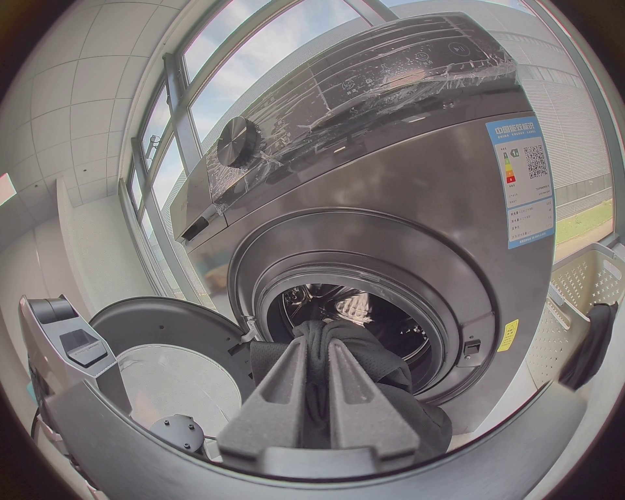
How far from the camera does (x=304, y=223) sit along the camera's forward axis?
0.187 meters

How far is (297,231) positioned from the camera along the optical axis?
196 mm

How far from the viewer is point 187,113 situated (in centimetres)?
100.8

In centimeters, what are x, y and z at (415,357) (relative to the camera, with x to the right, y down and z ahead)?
(19.9, 21.0, 26.4)

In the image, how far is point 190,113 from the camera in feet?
3.346

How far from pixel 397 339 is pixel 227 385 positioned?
42.9 cm

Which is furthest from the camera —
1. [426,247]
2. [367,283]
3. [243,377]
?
[243,377]

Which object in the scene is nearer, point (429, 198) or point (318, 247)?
point (429, 198)

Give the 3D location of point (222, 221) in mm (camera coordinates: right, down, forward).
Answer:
(-133, -42, 229)

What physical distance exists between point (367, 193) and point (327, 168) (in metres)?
0.042

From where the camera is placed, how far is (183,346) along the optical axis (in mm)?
237

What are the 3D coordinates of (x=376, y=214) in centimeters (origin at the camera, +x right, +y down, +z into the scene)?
(5.7, -3.2, 14.6)

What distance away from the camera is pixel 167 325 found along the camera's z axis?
0.738 feet

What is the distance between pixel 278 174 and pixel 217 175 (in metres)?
0.102

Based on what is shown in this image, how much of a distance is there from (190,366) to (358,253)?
0.364 meters

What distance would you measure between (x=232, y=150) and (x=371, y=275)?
0.668ft

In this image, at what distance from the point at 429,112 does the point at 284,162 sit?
13.5 cm

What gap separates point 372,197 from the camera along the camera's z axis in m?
0.138

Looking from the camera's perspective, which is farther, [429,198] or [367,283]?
[367,283]

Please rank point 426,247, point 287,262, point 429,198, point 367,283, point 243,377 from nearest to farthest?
1. point 429,198
2. point 426,247
3. point 367,283
4. point 287,262
5. point 243,377

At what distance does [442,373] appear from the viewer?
0.585ft

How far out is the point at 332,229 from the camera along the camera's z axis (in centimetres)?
17.7

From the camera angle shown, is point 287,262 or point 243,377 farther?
point 243,377
